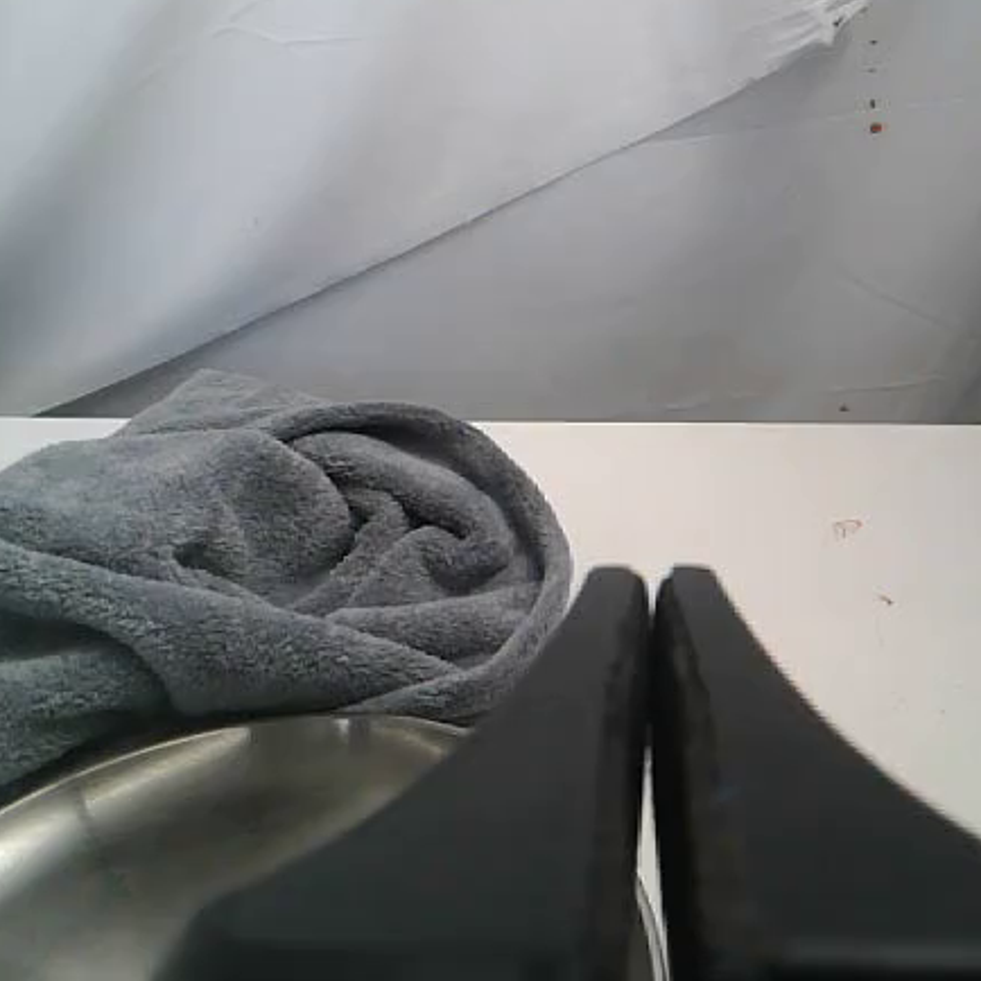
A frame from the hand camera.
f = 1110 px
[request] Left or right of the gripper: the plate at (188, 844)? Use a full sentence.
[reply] Aligning the TCP with the plate at (188, 844) requires a shift to the left.
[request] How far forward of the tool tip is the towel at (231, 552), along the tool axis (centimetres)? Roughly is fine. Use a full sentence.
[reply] Only counting the approach direction, the towel at (231, 552) is forward of the fingertip plane by 33 centimetres.
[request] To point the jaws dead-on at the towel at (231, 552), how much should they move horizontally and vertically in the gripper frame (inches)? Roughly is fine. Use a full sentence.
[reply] The sideways and vertical offset from the gripper's axis to the towel at (231, 552) is 7 inches to the left and 6 inches down.
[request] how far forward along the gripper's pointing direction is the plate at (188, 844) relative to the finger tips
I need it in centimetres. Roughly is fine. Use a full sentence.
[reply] Measured along the approach axis, the fingertips are short of the plate at (188, 844) by 21 centimetres.
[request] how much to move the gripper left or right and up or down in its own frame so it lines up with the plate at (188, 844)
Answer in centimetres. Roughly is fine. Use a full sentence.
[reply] In the tool frame, pointing the fingers straight at the plate at (188, 844) calls for a shift of 15 centimetres to the left and 21 centimetres down.
